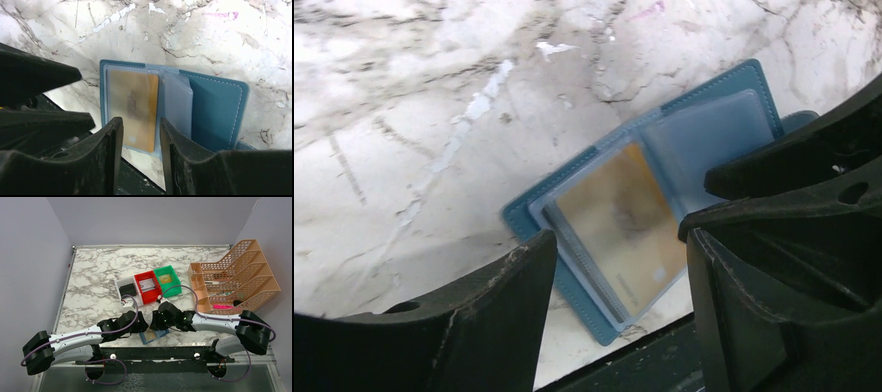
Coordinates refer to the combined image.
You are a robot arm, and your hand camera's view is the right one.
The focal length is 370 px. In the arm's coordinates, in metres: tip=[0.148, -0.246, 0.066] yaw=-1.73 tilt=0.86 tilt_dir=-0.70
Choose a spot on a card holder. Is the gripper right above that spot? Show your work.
Card holder: at (721, 94)
Spot straight below the gripper: (579, 216)
Offset right in the image ≈ 0.072 m
Offset up in the image ≈ 0.062 m
Image right, in the arm's axes = (cos(yaw), sin(yaw)) = (cos(-1.73), sin(-1.73)) = (-0.159, -0.987)
Image up, in the arm's axes = (-sin(yaw), cos(yaw)) = (0.987, -0.159)
Move = offset right * image right + offset up * image up = 0.072 * (-0.159, -0.987) + 0.062 * (0.987, -0.159) = (0.050, -0.081) m
New position = tip + move = (0.148, -0.246) + (0.050, -0.081) = (0.198, -0.327) m
Length of the move = sqrt(0.050^2 + (-0.081)^2) = 0.095 m
Lined up (within 0.02 m)? 0.095 >= 0.02, so no
